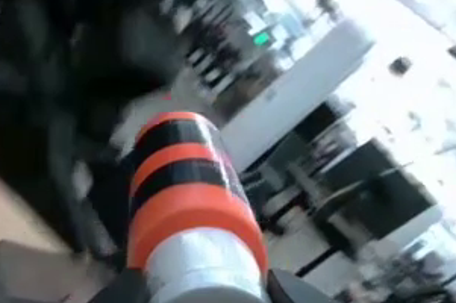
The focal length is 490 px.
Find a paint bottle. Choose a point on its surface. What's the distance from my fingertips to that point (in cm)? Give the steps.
Where the fingertips would meet: at (207, 289), depth ~ 10.9 cm
Paint bottle: at (197, 250), depth ~ 10.4 cm
Ahead = object depth - fingertip depth = 10.4 - 10.9 = -0.5 cm
Right of the fingertips ~ -0.2 cm
Down from the fingertips ~ -0.9 cm
Total distance = sqrt(ahead**2 + right**2 + down**2) = sqrt((-0.5)**2 + (-0.2)**2 + (-0.9)**2) = 1.0 cm
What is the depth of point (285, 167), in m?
3.894
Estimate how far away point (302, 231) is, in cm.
374.5
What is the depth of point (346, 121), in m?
4.669
